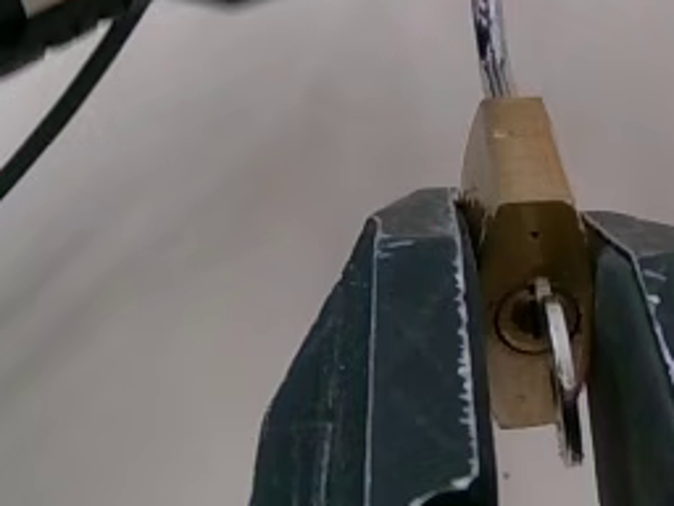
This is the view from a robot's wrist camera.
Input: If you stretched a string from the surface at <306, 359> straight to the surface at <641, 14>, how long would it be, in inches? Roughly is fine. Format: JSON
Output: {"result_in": 8}
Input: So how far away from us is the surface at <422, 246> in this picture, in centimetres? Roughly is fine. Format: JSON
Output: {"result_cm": 9}
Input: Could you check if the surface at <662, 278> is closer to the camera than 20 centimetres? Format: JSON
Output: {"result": true}
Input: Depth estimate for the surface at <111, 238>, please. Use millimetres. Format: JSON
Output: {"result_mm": 290}
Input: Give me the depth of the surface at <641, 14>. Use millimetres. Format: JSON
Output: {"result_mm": 243}
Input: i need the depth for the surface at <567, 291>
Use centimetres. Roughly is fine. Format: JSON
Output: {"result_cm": 10}
